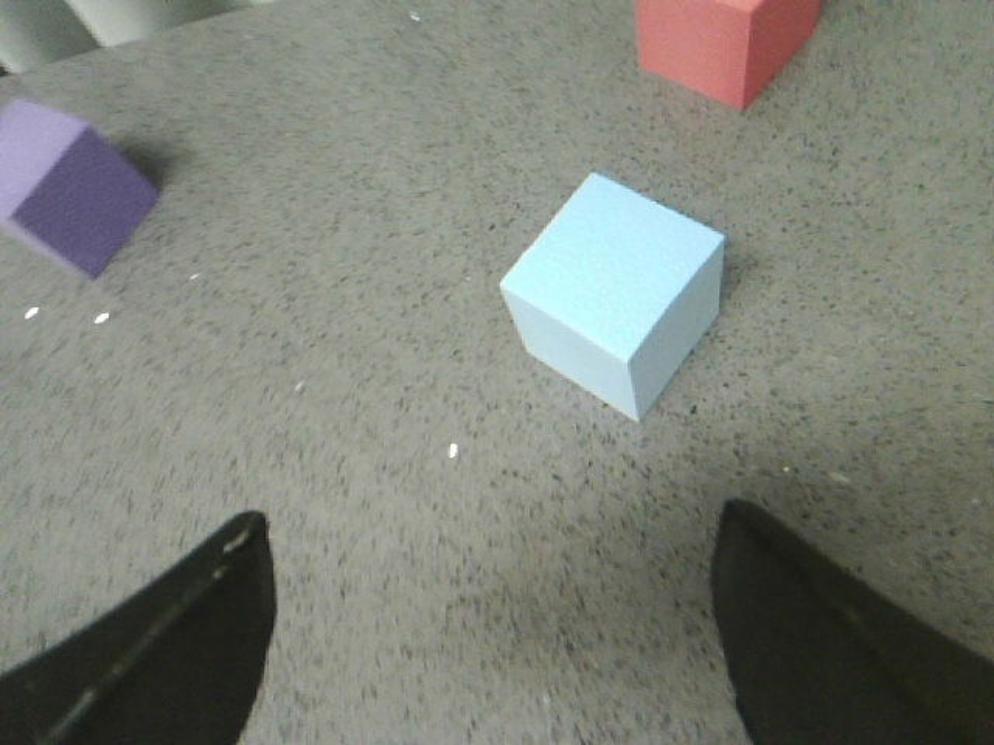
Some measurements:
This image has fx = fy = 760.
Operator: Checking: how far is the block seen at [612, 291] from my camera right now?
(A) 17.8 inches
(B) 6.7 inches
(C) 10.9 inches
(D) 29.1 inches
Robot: C
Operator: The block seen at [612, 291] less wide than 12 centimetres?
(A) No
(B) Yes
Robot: B
